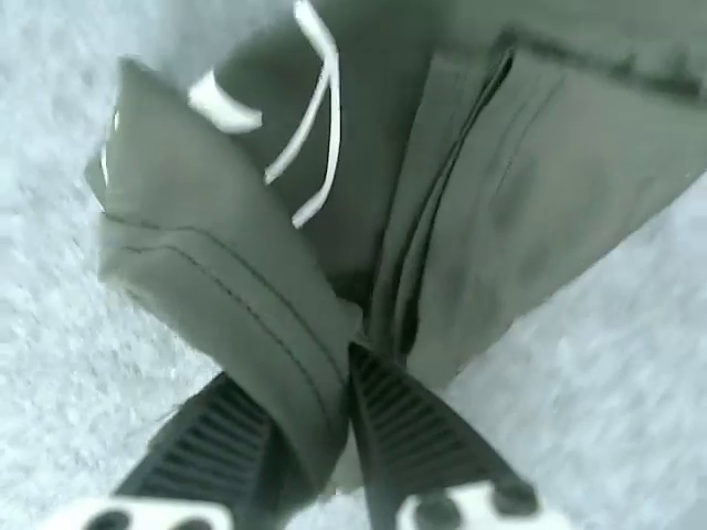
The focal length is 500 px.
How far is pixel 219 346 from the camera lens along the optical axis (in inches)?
4.11

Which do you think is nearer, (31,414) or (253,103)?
(253,103)

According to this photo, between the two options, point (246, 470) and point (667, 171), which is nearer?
point (246, 470)

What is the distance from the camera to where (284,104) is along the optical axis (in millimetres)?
166

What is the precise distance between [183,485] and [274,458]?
0.021 m

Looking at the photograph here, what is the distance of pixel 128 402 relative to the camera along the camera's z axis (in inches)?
8.63

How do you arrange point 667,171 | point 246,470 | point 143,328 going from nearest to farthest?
1. point 246,470
2. point 667,171
3. point 143,328

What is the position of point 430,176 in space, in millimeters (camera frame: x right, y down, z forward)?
(27, -31, 171)

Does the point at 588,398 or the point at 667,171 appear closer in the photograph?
the point at 667,171

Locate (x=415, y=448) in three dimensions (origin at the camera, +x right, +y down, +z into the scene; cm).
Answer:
(1.2, 3.3, 9.1)

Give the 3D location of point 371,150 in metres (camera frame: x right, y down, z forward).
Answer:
(0.007, -0.040, 0.172)

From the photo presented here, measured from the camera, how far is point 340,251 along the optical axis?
180mm

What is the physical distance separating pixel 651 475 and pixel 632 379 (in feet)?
0.160

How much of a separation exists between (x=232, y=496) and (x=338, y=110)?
0.428 ft

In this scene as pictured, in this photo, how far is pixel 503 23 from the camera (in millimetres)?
171

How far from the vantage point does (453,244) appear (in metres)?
0.173

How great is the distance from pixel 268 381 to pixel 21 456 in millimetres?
192

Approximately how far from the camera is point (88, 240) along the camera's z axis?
0.199 m

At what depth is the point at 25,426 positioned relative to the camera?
0.224 meters

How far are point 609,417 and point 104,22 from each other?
252 millimetres

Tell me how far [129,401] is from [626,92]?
0.228 meters

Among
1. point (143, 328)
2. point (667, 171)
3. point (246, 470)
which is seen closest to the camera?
point (246, 470)

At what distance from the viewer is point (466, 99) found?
16.6 centimetres
